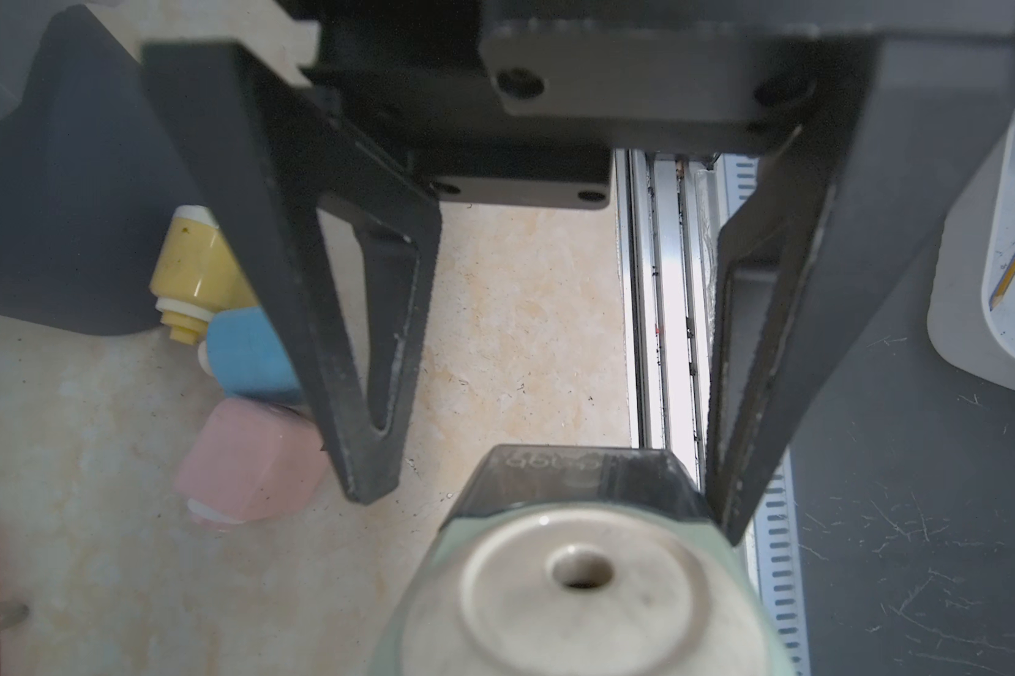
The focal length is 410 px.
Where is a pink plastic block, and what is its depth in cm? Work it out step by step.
Position in the image: (251, 472)
Opposite edges: (197, 438), (307, 502)
Apparent span = √((307 − 197)² + (502 − 438)²) = 127 px
Real span ≈ 8.4 cm
Depth = focal length × real span ÷ apparent span = 410 × 8.4 ÷ 127 = 27.1 cm
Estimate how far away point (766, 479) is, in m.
0.08
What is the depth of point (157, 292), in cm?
26.6
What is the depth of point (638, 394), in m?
0.37
